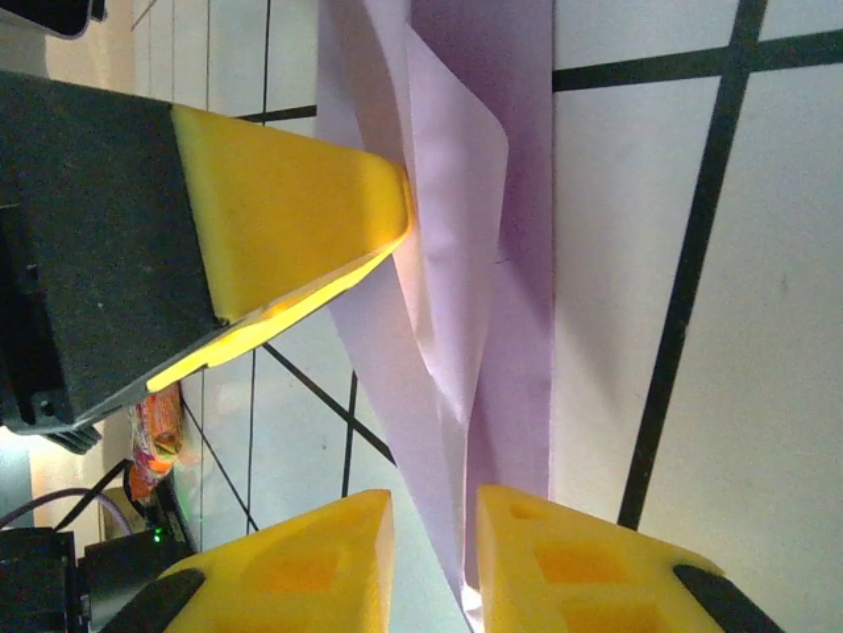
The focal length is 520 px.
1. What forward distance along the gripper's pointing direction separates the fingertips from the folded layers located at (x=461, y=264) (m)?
Estimated 0.023 m.
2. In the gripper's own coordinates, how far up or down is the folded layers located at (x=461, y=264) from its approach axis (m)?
It's 0.039 m up in the gripper's frame.
